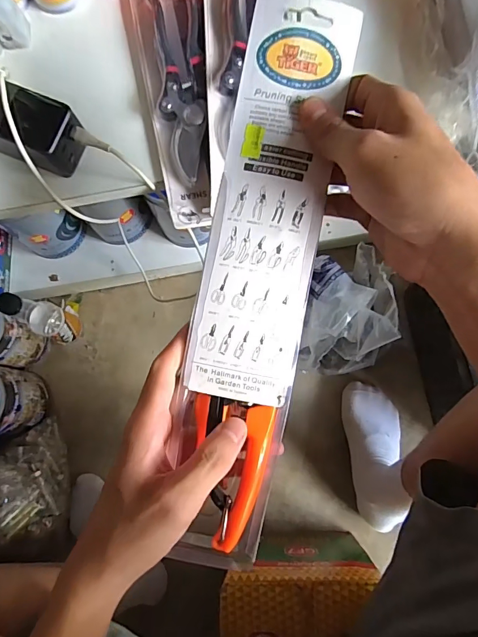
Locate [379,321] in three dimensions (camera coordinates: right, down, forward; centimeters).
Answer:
(20.7, 0.5, 59.7)

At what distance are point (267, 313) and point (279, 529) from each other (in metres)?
0.54

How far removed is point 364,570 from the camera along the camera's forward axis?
49.5cm

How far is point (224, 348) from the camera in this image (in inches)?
10.06

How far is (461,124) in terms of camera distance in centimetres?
40.5

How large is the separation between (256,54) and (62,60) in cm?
32.8

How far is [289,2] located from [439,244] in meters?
0.18

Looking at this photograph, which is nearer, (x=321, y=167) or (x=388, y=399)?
(x=321, y=167)

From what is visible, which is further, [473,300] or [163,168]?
[163,168]

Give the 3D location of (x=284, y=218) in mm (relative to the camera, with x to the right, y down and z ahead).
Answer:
(28, -62, 257)

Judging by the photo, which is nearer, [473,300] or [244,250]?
[473,300]

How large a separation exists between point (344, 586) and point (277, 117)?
506 millimetres

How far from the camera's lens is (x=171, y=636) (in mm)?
617

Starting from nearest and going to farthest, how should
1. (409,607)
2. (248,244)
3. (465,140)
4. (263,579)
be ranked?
1. (248,244)
2. (409,607)
3. (465,140)
4. (263,579)

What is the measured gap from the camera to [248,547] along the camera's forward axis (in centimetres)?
25.4

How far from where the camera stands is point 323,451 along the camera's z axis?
69.1cm

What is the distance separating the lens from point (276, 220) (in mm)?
256

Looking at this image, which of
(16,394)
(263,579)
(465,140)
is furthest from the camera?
(16,394)

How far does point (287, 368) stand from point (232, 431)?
0.178 ft

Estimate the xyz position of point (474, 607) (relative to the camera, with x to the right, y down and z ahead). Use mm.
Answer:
(180, 221, 296)

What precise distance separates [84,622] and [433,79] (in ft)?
1.74

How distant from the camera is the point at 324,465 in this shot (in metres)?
0.69

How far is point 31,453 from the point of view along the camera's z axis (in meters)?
0.64
